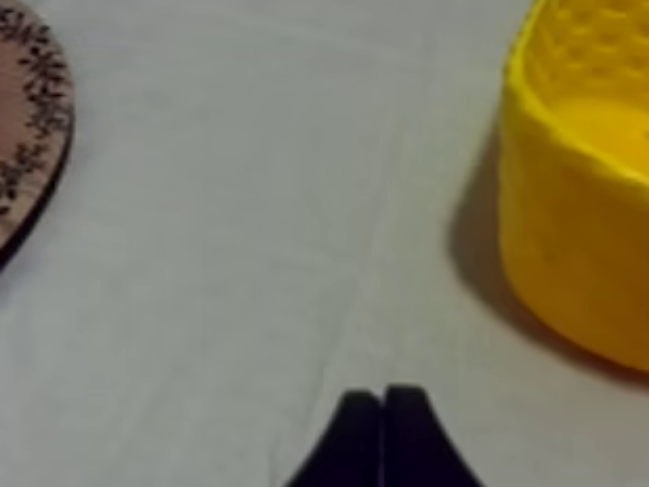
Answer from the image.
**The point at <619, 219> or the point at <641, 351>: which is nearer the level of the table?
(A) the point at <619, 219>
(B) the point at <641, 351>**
(B)

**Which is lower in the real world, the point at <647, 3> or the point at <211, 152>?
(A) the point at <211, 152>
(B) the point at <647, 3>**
(A)

